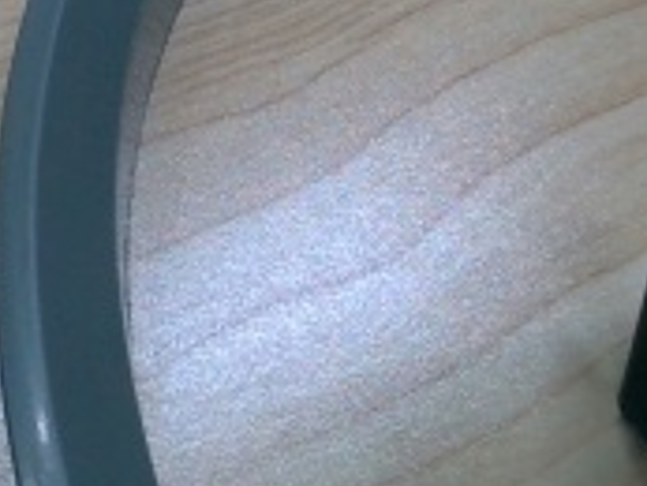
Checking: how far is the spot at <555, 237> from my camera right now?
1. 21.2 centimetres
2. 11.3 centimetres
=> 2
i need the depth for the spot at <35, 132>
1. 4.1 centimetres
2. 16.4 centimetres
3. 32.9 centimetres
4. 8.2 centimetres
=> 4
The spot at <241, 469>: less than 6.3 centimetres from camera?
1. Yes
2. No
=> 2
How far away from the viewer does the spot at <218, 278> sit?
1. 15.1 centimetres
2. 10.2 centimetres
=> 2
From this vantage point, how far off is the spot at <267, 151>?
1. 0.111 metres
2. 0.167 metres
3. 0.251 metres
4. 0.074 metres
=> 1
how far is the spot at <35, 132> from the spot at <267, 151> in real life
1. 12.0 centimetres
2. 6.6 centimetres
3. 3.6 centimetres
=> 3
